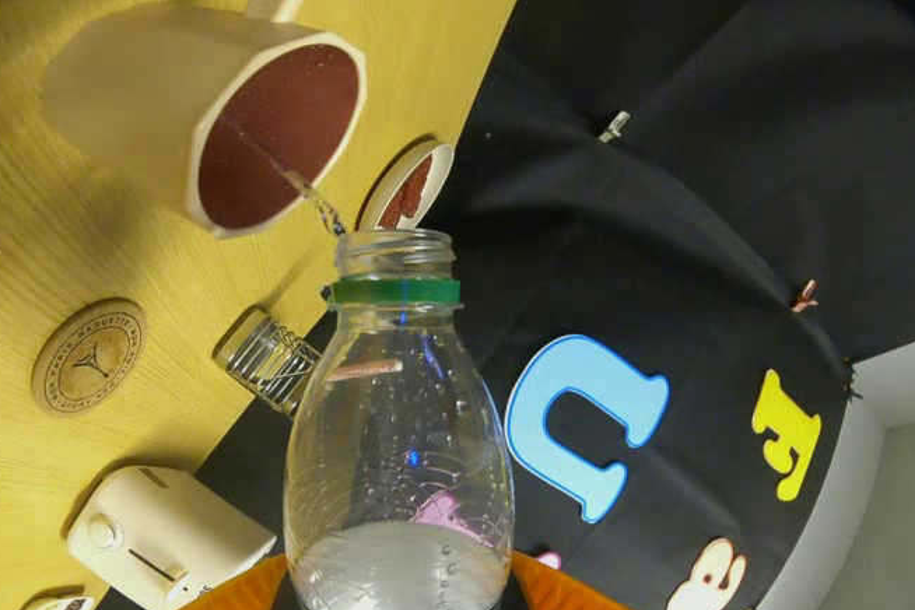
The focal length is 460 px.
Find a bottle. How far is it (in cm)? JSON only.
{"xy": [396, 501], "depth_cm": 9.5}
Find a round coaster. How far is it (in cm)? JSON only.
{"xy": [79, 368], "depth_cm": 23.4}
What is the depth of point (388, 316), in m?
0.100
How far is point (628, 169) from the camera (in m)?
0.871
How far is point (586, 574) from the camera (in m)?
0.693
